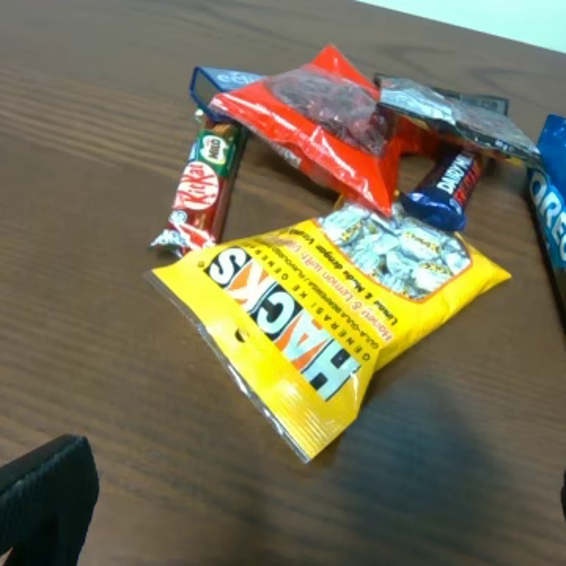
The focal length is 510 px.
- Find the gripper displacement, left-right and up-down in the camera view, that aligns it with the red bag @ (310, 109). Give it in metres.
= left 0.009, up 0.034
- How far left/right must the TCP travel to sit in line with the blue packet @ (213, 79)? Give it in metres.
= left 0.071
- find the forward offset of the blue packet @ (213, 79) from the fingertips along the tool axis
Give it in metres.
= 0.270
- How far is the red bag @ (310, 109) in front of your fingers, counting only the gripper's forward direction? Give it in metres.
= 0.232
